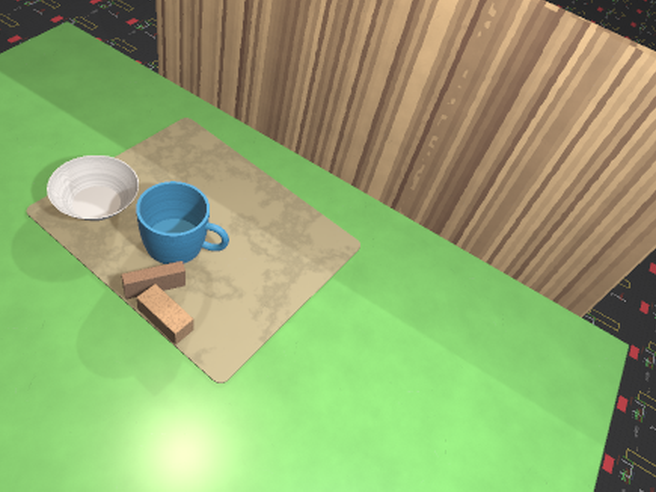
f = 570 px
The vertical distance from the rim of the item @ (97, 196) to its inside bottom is 0.04 metres.
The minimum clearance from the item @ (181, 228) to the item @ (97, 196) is 0.02 metres.
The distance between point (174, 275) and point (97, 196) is 0.19 metres.
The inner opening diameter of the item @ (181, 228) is 0.08 metres.
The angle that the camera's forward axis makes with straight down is 39°.
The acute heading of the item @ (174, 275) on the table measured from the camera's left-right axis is 23°.
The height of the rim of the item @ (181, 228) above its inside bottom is 0.07 metres.
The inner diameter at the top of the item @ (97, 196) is 0.11 metres.
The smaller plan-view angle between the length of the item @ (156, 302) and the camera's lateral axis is 39°.
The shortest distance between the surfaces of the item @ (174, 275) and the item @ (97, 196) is 0.09 metres.
